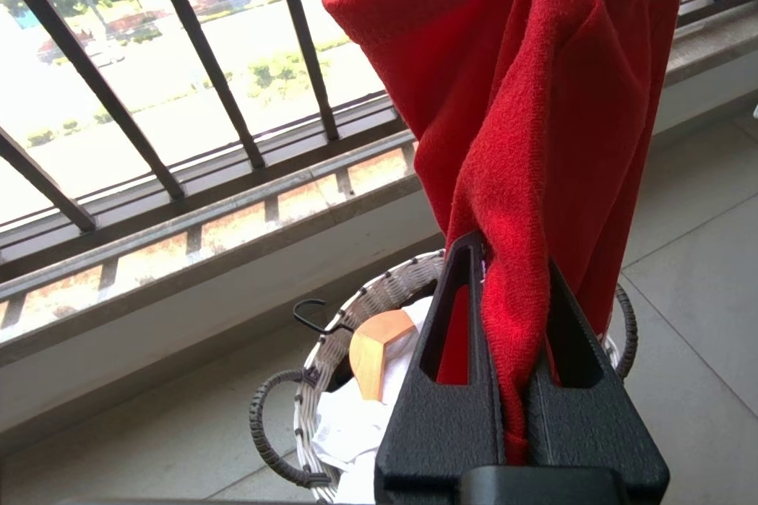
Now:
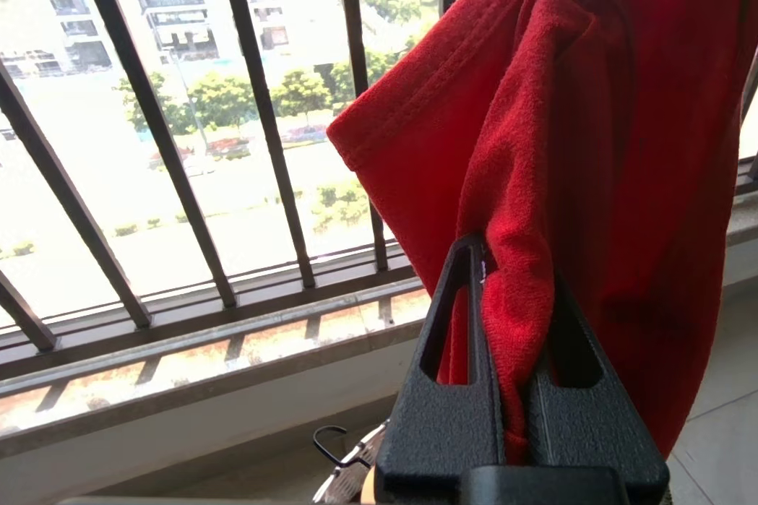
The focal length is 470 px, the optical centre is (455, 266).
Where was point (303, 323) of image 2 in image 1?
[260, 205]
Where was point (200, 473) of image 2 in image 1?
[191, 363]
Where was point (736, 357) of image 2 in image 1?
[693, 191]
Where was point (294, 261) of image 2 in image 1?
[237, 141]
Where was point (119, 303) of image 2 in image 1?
[54, 208]
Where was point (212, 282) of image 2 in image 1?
[152, 175]
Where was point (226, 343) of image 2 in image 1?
[184, 236]
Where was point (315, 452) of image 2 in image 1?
[298, 327]
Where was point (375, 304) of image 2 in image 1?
[332, 177]
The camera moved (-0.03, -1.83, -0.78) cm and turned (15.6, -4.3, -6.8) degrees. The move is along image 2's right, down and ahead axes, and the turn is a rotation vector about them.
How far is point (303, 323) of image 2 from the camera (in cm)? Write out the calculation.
In image 1: (260, 205)
Lens distortion: small
Without the rotation = (260, 205) rotated by (-15.6, 4.3, 6.8) degrees = (302, 313)
Parallax in y = 313 - 323 = -10 px
Pixels from centre = 313 - 266 = 47 px
Depth = (focal length × move down - pixels from centre × move ahead) / parallax = (470 × (-1.83) - 47 × (-0.78)) / (-10) = (-860.1 - (-36.66)) / (-10) = -823.44 / (-10) = 82.3 cm
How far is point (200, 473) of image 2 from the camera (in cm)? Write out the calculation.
In image 1: (191, 363)
Lens distortion: small
Without the rotation = (191, 363) rotated by (-15.6, 4.3, 6.8) degrees = (197, 467)
Parallax in y = 467 - 473 = -6 px, too small to triangulate
Depth ≈ 86.3 cm
